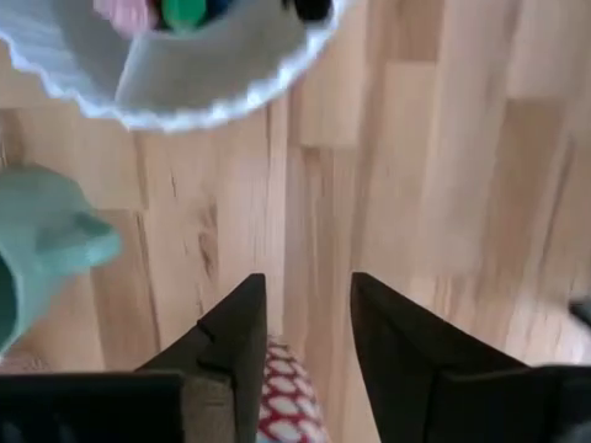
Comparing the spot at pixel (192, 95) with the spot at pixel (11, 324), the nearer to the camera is the spot at pixel (192, 95).
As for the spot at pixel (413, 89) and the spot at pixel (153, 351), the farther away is the spot at pixel (153, 351).
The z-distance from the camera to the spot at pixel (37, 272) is 17.4 centimeters.
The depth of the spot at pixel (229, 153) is 24.9 centimeters.
